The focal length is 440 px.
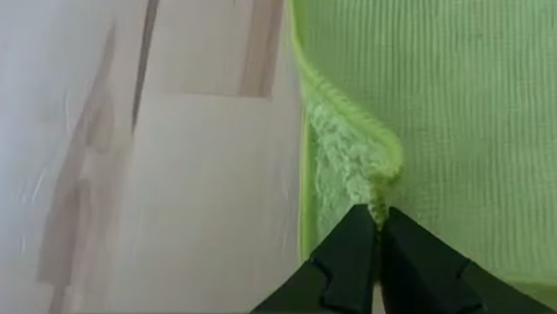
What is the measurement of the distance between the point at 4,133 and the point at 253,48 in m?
0.087

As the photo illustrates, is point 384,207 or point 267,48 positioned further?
point 267,48

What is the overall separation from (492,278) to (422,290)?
0.037 ft

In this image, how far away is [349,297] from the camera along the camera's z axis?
6.2 centimetres

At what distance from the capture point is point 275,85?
0.141m

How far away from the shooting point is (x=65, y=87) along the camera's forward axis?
155 millimetres

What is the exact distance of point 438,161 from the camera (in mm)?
127

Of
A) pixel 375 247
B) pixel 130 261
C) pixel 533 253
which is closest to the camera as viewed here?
pixel 375 247

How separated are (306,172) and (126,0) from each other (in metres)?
0.087

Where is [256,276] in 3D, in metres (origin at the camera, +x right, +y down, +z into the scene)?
(-0.006, 0.035, 0.132)

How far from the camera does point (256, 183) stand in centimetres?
13.7

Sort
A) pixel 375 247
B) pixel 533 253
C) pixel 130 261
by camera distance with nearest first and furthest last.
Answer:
1. pixel 375 247
2. pixel 533 253
3. pixel 130 261

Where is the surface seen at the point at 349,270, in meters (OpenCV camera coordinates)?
(0.012, 0.018, 0.070)

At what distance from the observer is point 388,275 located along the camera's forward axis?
8.6 cm

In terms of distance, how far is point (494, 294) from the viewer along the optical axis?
6.0cm

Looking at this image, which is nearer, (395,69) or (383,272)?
(383,272)

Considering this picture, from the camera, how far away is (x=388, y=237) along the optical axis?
0.280 ft

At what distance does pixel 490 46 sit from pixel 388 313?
9.0cm

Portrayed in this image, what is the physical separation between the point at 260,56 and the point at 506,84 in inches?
3.09

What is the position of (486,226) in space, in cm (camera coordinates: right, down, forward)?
(6.0, 2.0, 12.1)

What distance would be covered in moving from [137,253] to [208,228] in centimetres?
2.3

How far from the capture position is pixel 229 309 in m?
0.132

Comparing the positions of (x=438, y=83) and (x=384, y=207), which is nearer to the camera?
(x=384, y=207)
